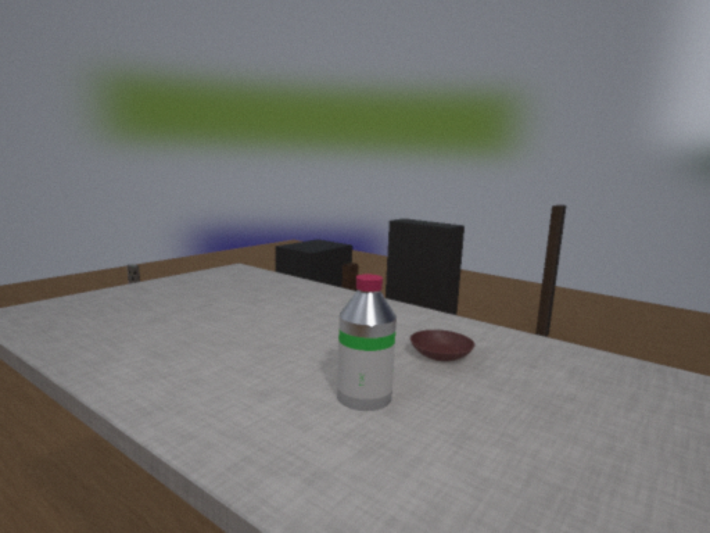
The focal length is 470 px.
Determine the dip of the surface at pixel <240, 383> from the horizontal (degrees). 0°
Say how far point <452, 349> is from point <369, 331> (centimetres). 24.6 centimetres
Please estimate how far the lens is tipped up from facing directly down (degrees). 77°
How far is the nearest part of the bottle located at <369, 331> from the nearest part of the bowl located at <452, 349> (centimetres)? 9.6 centimetres
